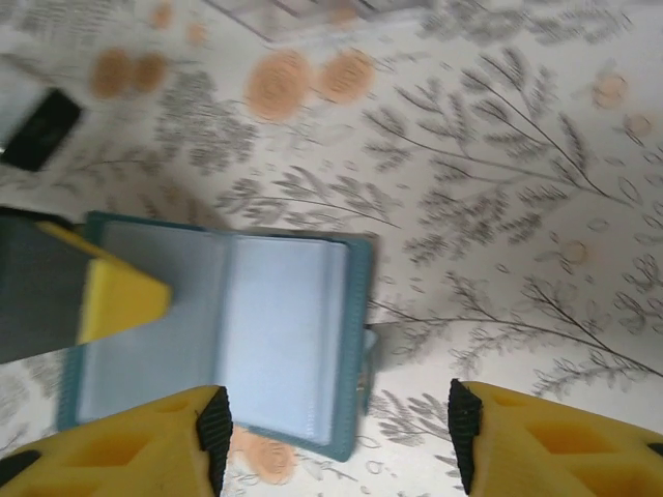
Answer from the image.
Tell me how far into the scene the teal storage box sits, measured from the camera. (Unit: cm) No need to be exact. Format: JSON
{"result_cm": 21}
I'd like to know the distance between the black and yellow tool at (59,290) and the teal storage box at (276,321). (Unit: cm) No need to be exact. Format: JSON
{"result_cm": 10}
